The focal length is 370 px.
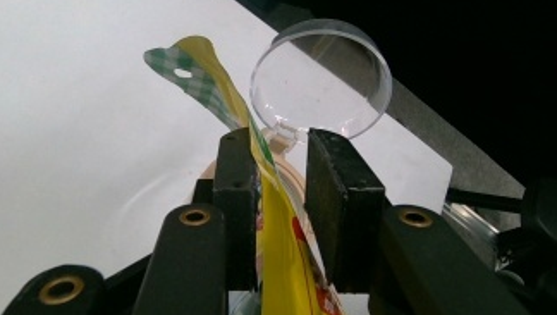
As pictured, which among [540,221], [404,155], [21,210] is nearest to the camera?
[21,210]

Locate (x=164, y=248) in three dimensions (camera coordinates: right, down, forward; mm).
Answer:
(-20, 16, 64)

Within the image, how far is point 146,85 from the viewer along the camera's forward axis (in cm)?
33.9

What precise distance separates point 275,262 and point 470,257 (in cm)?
4.0

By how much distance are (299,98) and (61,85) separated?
0.695 feet

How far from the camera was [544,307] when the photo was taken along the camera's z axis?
0.07m

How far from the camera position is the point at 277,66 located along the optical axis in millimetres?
214

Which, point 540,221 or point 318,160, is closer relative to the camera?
point 318,160

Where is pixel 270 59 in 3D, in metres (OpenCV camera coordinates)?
(-0.005, -0.055, 0.208)

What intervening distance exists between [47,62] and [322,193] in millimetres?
312

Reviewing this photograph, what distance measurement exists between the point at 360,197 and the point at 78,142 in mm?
276

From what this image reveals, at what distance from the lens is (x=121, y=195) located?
0.936 ft

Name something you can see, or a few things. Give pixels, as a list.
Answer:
- round clear lid [324, 78]

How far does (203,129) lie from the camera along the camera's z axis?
345 millimetres

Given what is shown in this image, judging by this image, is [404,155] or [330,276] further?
[404,155]

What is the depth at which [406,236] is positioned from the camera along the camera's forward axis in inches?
2.80

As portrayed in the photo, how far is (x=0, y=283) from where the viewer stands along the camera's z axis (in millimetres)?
226

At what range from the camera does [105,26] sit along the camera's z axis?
34.7cm
